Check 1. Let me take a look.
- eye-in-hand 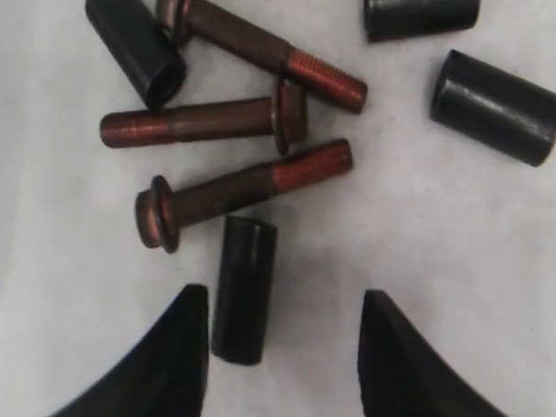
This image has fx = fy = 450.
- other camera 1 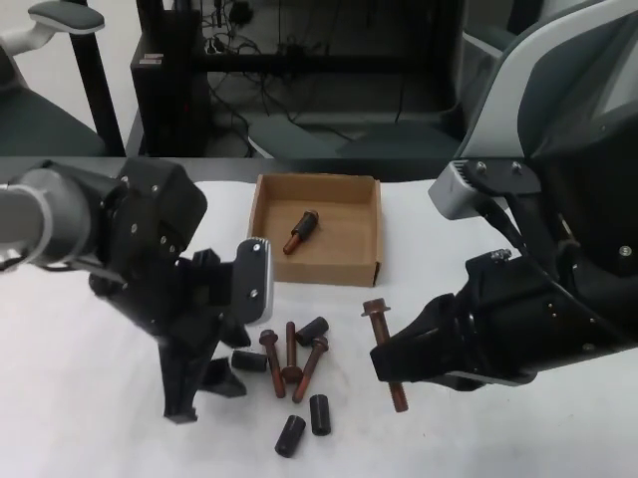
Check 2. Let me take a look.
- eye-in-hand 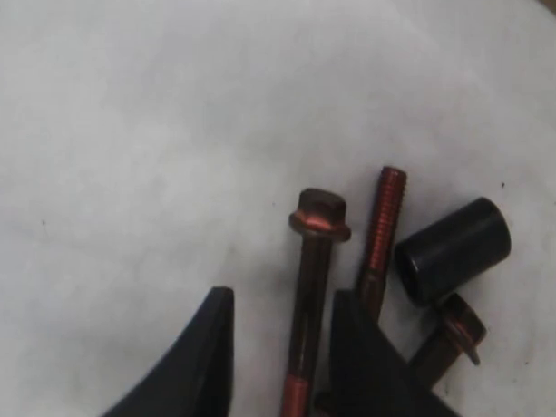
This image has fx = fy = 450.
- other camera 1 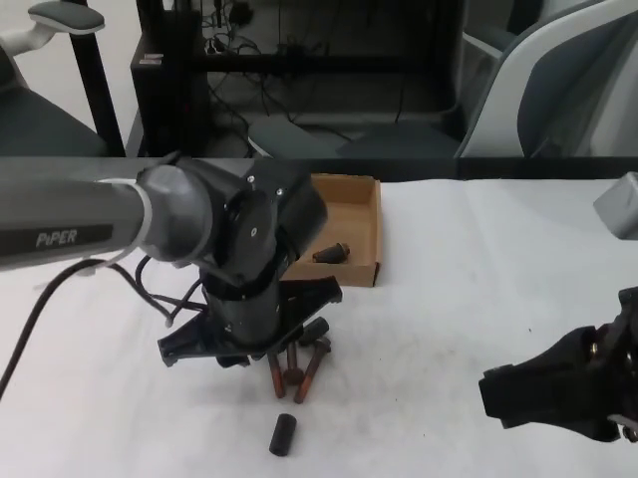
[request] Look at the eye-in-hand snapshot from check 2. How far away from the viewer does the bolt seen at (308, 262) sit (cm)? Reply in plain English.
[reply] Looks like 12.9 cm.
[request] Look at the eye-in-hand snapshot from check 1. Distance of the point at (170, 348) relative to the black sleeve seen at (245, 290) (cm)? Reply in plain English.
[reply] It comes to 5.2 cm.
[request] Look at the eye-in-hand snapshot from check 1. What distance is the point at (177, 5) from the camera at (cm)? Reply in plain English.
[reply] Around 14.6 cm.
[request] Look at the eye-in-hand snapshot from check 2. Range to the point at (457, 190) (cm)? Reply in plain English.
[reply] Looks like 13.8 cm.
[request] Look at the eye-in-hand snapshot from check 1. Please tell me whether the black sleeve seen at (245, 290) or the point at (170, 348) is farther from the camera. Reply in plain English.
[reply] The black sleeve seen at (245, 290) is further away.
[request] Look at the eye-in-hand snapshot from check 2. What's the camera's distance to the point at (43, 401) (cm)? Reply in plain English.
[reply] Roughly 13.9 cm from the viewpoint.
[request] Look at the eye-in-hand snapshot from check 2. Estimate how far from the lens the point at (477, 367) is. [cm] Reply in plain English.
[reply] Roughly 14.8 cm.
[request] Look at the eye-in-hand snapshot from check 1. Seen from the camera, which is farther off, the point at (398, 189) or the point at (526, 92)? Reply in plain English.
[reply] The point at (398, 189) is further away.
